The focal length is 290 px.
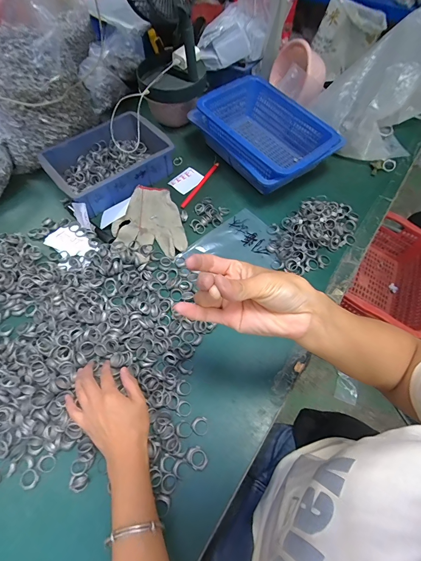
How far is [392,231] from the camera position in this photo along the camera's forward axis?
114.3cm

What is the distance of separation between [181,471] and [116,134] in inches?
28.73

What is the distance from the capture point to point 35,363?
0.445 metres

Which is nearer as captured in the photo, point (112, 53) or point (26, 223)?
point (26, 223)

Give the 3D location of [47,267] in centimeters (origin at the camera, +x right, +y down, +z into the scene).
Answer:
(-30.3, -2.4, 54.6)

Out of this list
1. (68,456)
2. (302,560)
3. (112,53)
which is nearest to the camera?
(302,560)

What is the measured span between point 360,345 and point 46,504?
43.3cm

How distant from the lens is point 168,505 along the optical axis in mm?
368

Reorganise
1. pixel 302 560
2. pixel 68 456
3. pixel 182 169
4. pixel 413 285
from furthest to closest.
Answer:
pixel 413 285 → pixel 182 169 → pixel 68 456 → pixel 302 560

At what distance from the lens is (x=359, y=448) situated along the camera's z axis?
0.262m

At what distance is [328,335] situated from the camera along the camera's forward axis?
283 millimetres

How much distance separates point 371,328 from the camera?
1.089 feet

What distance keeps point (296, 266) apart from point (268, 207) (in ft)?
0.561

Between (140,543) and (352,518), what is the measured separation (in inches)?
8.55

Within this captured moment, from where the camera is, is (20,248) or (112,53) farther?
(112,53)

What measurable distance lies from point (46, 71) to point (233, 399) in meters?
0.706

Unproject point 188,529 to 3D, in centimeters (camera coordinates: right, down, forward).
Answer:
(-2.7, 30.4, 35.7)

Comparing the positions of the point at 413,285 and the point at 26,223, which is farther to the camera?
the point at 413,285

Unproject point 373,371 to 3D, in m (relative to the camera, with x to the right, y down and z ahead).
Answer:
(0.185, 0.103, 0.333)

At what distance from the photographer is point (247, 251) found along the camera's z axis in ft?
1.878

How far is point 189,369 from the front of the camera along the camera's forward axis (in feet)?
1.485

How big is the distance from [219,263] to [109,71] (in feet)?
2.673

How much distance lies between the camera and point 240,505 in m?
0.466
